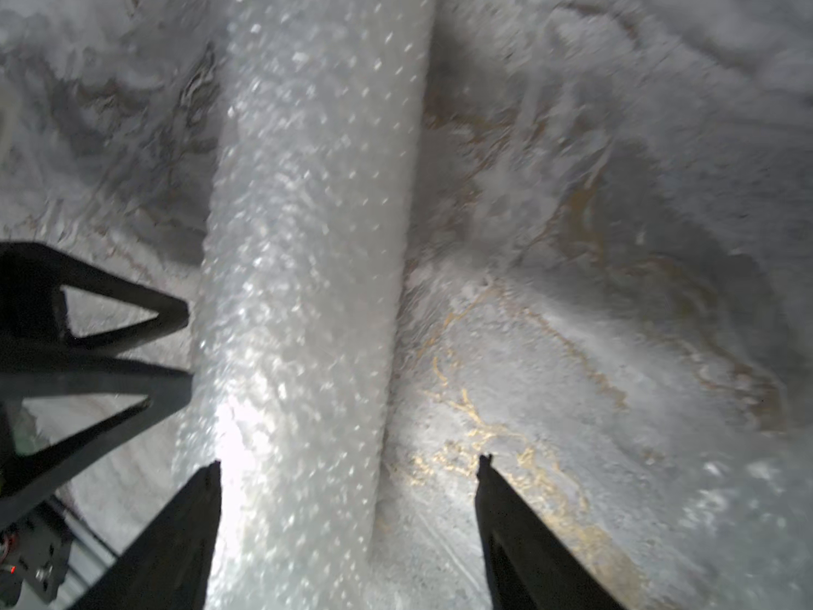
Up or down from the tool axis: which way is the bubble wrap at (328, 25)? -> Up.
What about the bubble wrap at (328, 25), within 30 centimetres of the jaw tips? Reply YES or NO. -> YES.
